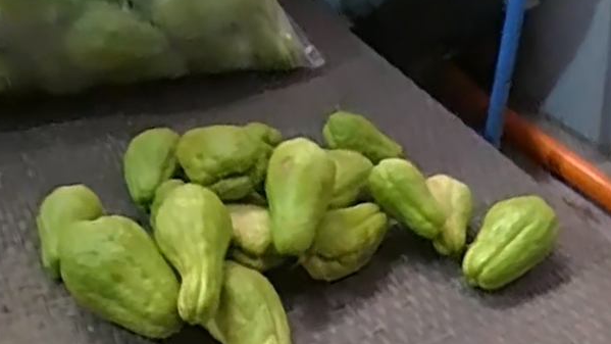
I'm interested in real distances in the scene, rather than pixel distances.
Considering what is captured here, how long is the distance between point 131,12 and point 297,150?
1.304 feet

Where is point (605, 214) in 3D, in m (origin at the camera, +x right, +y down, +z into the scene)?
(0.669, 0.096, 1.667)

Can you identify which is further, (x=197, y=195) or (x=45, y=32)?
(x=45, y=32)

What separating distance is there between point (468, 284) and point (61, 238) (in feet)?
1.44

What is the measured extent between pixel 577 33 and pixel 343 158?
1.15 m

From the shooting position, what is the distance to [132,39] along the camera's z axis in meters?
1.00

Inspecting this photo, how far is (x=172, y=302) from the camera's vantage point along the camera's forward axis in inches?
27.49

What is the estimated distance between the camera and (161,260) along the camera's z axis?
72.4 cm

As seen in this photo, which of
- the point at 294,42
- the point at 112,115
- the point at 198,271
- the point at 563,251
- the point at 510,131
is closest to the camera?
the point at 198,271

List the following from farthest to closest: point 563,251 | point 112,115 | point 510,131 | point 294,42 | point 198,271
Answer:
point 510,131, point 294,42, point 112,115, point 563,251, point 198,271

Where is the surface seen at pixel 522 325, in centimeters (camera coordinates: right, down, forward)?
(23.0, 16.2, 78.6)

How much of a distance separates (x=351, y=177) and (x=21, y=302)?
1.266 ft

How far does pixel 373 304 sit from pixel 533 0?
108.9 cm

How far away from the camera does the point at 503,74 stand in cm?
161.1

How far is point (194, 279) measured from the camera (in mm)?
673

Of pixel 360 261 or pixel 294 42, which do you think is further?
pixel 294 42

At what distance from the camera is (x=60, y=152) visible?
0.96m

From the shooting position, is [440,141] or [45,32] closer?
[45,32]

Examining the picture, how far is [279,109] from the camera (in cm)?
114.4

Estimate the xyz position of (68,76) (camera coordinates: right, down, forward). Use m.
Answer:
(-0.329, -0.133, 1.039)

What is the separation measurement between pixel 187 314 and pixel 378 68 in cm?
57.5

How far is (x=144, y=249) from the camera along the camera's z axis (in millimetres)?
723

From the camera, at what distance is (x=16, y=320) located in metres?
0.74
